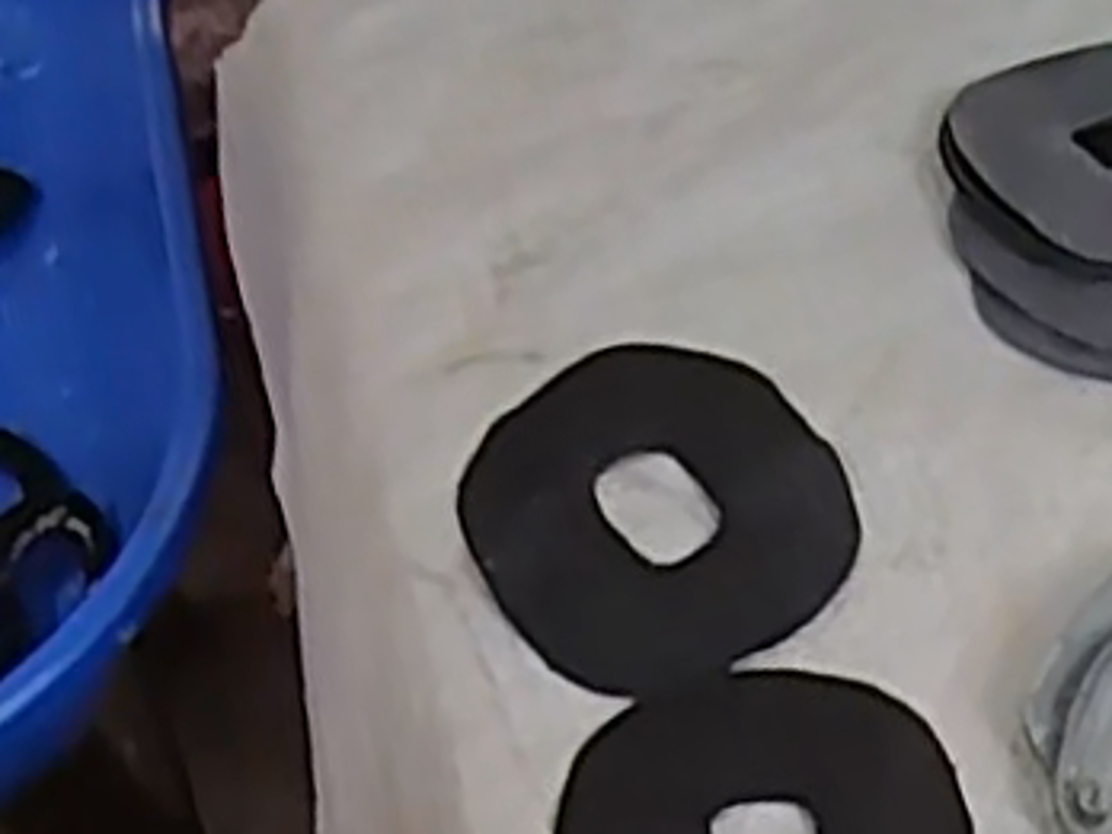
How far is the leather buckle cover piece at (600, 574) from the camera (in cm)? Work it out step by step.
Edge pixels: (509, 625), (797, 410)
Actual size: about 7.7 cm
Apparent size = sqrt((797 - 509)^2 + (625 - 410)^2) = 359 px
Focal length: about 1800 px
Distance = focal length * actual size / apparent size = 1800 * 7.7 / 359 = 38.6 cm
